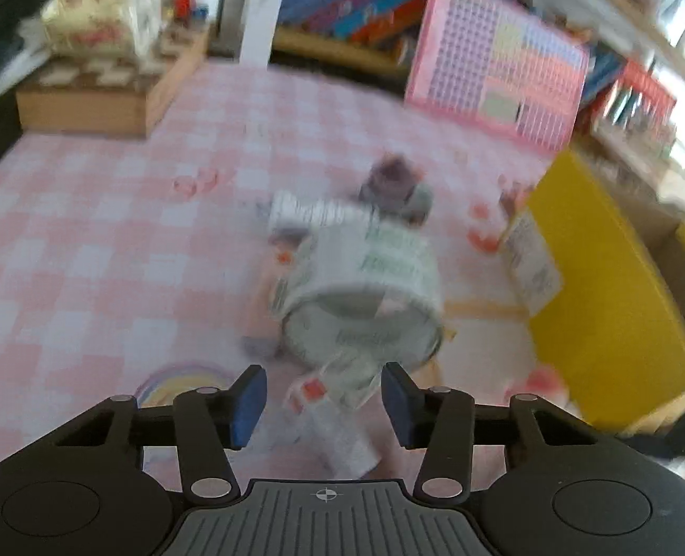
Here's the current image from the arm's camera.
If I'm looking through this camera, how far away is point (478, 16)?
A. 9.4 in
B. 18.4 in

B

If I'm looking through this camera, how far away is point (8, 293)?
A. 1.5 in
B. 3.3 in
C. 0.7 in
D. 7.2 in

D

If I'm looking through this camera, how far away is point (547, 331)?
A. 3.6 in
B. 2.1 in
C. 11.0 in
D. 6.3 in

C

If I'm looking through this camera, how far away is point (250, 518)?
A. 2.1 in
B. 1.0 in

A

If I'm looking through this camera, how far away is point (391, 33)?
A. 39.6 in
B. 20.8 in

B

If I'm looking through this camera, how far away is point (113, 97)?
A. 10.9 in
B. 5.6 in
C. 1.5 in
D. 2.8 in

A

